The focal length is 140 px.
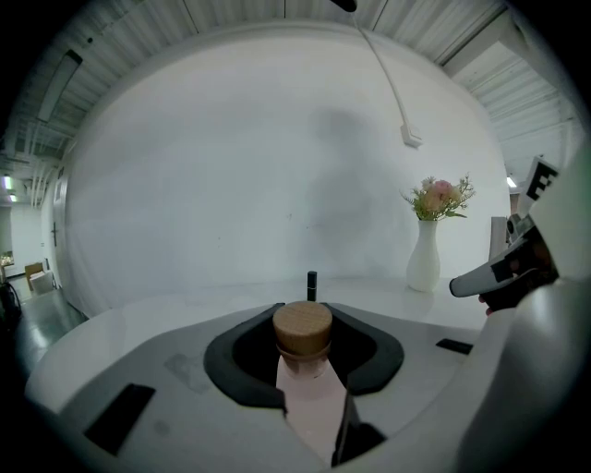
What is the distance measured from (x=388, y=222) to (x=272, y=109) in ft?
1.92

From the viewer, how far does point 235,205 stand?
1.375 feet

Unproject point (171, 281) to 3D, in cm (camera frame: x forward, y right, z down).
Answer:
(41.9, -49.3, 17.4)

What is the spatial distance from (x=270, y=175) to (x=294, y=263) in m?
0.29

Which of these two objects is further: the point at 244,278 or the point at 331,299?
the point at 244,278

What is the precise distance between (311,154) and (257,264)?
0.40 metres

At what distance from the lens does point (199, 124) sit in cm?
38.3

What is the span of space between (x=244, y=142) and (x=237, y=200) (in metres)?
0.20

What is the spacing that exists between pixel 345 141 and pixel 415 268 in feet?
1.52

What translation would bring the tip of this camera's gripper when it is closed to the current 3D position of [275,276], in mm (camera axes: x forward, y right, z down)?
(331, -81, 77)

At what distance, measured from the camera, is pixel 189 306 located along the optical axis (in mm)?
267

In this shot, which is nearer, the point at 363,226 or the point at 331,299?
the point at 331,299

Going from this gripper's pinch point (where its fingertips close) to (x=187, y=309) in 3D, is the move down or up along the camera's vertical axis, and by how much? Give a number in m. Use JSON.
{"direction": "down", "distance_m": 0.116}

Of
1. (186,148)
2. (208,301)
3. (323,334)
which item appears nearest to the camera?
(323,334)

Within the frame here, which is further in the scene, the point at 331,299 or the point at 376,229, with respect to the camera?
the point at 376,229

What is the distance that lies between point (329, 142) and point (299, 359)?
1.777ft

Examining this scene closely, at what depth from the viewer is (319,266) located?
1.472 ft

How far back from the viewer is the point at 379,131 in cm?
42.4

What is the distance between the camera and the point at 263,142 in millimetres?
408

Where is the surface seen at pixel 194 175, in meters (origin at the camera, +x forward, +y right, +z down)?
(0.401, -0.364, -0.217)

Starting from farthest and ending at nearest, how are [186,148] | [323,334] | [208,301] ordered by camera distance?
1. [186,148]
2. [208,301]
3. [323,334]

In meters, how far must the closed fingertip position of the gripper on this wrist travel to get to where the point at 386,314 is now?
0.25

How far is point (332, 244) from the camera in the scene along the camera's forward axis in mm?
447

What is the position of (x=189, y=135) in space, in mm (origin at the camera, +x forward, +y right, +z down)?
(385, -416, -390)

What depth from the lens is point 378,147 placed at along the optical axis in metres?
0.43

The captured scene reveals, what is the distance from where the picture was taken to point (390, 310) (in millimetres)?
252

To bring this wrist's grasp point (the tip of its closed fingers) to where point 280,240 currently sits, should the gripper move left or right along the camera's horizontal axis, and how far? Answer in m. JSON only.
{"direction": "left", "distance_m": 0.064}
